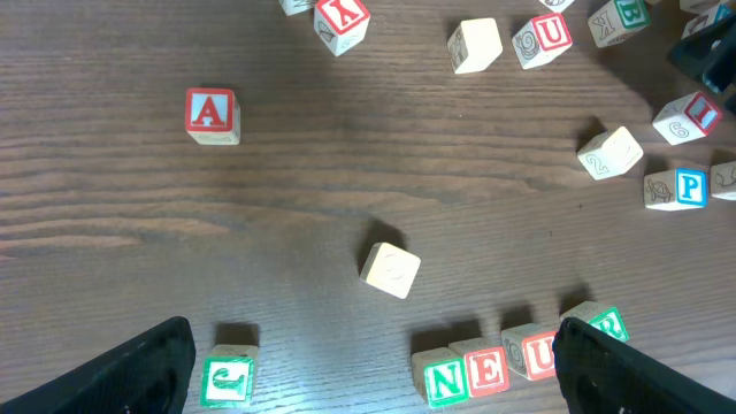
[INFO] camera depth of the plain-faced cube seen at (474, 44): 28.7cm
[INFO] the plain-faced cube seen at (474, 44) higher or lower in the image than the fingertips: higher
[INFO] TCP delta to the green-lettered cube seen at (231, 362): 8.5cm left, 11.5cm down, 9.3cm forward
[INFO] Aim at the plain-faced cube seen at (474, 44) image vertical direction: up
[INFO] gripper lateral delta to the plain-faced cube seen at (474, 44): 8.1cm right
